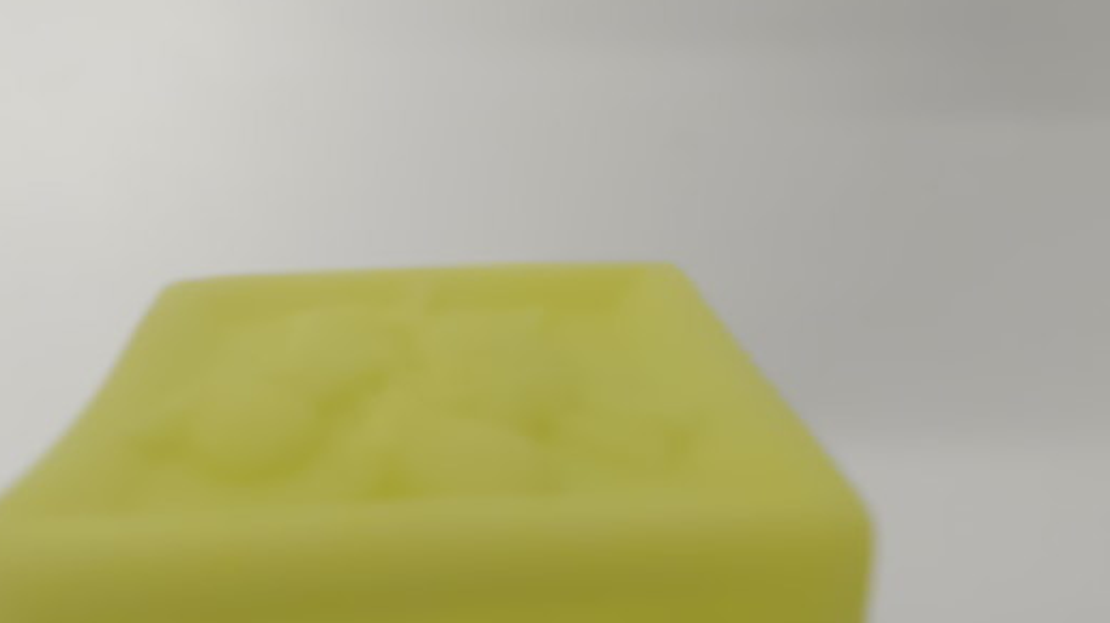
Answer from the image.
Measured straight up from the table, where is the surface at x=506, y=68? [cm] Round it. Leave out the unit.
0
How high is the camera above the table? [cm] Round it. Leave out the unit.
36
